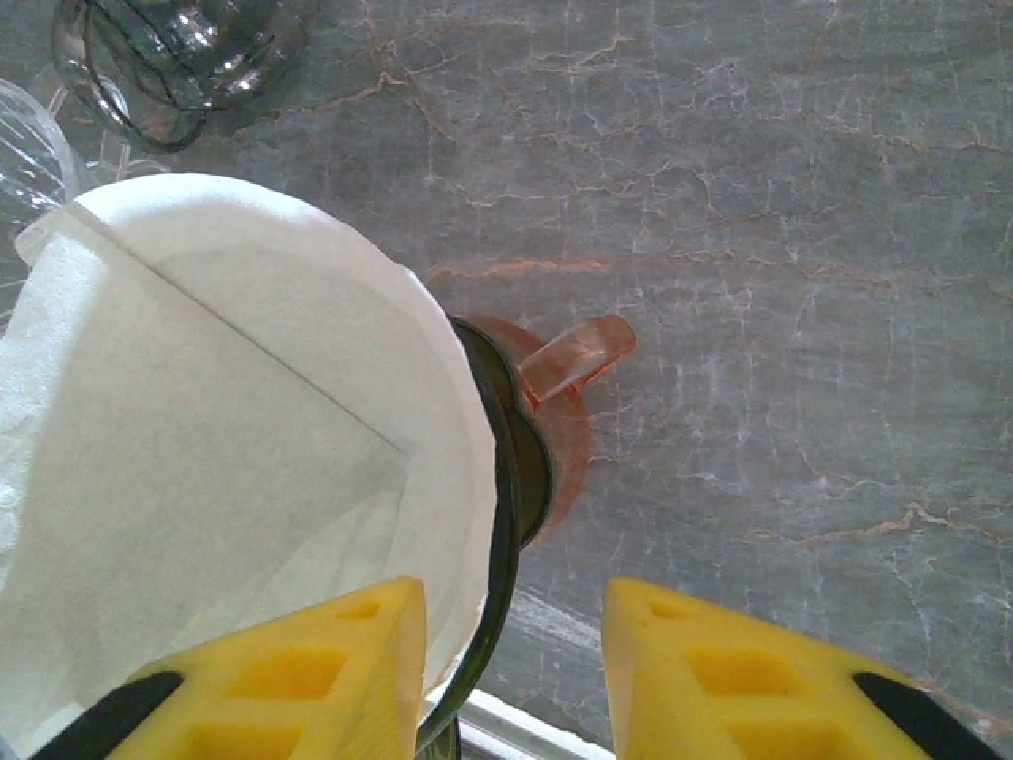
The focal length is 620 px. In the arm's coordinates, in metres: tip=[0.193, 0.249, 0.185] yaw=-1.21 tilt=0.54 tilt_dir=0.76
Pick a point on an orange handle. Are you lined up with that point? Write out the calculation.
Orange handle: at (573, 361)
Where the gripper would land: (607, 474)
Offset right in the image ≈ -0.004 m
Offset up in the image ≈ 0.042 m
Image right, in the arm's axes = (cos(yaw), sin(yaw)) = (cos(-1.21), sin(-1.21)) = (0.353, -0.936)
Image up, in the arm's axes = (-sin(yaw), cos(yaw)) = (0.936, 0.353)
Move = offset right × image right + offset up × image up = -0.004 × (0.353, -0.936) + 0.042 × (0.936, 0.353) = (0.038, 0.019) m
New position = tip + move = (0.193, 0.249) + (0.038, 0.019) = (0.231, 0.268) m
Length of the move = √(0.038² + 0.019²) = 0.042 m
Lined up (within 0.02 m)? 0.042 ≥ 0.02, so no
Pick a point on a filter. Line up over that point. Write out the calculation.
Filter: at (238, 428)
Where the gripper would land: (607, 474)
Offset right in the image ≈ -0.068 m
Offset up in the image ≈ 0.024 m
Image right, in the arm's axes = (cos(yaw), sin(yaw)) = (cos(-1.21), sin(-1.21)) = (0.353, -0.936)
Image up, in the arm's axes = (-sin(yaw), cos(yaw)) = (0.936, 0.353)
Move = offset right × image right + offset up × image up = -0.068 × (0.353, -0.936) + 0.024 × (0.936, 0.353) = (-0.002, 0.072) m
New position = tip + move = (0.193, 0.249) + (-0.002, 0.072) = (0.191, 0.321) m
Length of the move = √((-0.002)² + 0.072²) = 0.072 m
Lined up before the move (within 0.02 m)? 0.072 ≥ 0.02, so no
